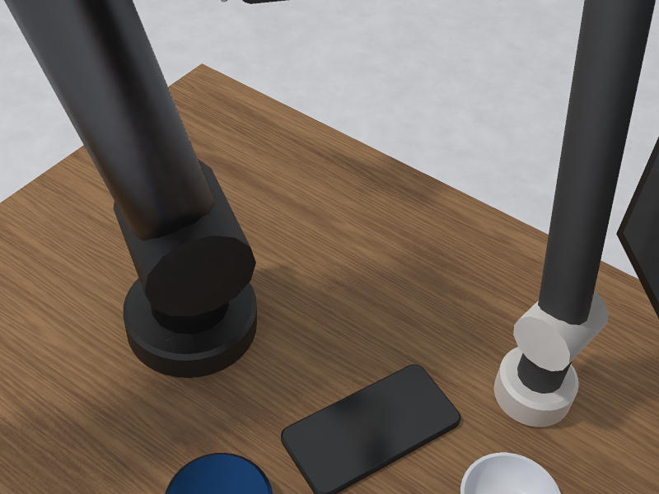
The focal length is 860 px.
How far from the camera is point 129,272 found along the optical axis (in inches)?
33.75

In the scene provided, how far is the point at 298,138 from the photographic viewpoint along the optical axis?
39.76 inches

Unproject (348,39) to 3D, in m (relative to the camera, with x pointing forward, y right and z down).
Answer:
(2.446, 0.053, -0.590)

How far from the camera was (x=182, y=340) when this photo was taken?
761 mm

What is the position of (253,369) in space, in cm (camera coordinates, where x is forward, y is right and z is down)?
(78.7, -7.0, 11.2)

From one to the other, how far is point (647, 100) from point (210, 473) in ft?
6.54

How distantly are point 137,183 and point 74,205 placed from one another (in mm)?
326

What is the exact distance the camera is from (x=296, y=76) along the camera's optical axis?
231.4cm

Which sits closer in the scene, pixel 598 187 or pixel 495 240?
pixel 598 187

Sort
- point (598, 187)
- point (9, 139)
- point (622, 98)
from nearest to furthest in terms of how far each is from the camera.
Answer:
1. point (622, 98)
2. point (598, 187)
3. point (9, 139)

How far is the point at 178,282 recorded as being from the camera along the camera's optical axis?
686 mm

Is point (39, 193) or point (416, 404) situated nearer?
point (416, 404)

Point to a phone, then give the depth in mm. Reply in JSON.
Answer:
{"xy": [369, 430], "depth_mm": 741}

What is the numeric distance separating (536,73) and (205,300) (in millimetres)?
1878

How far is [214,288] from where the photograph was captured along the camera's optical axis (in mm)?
709

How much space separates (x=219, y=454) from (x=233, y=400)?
3.13 inches

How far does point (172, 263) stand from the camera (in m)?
0.67

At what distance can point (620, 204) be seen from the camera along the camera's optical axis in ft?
6.70
